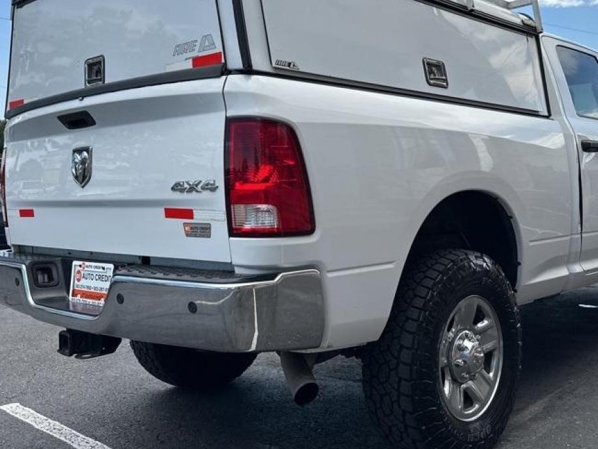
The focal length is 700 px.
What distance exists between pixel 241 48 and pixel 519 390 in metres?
2.59

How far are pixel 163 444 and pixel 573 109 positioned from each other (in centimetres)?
289

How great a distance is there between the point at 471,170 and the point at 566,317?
3.20 metres

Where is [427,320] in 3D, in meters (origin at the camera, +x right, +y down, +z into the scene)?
(0.50, 0.37, 2.72)

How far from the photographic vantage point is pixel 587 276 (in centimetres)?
394

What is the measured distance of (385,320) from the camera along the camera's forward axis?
265 centimetres

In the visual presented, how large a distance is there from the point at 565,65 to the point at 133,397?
3239 mm

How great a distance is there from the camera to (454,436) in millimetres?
2783

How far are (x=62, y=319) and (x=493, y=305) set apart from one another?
1855 mm

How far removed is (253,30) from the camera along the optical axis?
7.97ft

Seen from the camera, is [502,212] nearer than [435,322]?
No

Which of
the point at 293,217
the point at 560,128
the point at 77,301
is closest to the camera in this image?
the point at 293,217

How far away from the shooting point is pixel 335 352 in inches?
113

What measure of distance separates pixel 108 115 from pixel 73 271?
73 centimetres

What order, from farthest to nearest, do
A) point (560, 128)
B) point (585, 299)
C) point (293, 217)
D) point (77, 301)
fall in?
point (585, 299), point (560, 128), point (77, 301), point (293, 217)

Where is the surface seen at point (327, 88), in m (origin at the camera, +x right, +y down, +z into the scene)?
(0.10, -0.51, 2.56)

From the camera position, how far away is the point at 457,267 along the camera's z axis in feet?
9.39

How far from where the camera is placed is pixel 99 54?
305 centimetres

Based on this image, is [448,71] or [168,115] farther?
[448,71]

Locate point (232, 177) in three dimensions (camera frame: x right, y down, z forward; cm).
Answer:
(-22, -16, 235)

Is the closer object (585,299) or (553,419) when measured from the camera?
(553,419)

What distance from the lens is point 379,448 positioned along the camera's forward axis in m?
3.26

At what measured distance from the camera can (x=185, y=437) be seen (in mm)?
3535
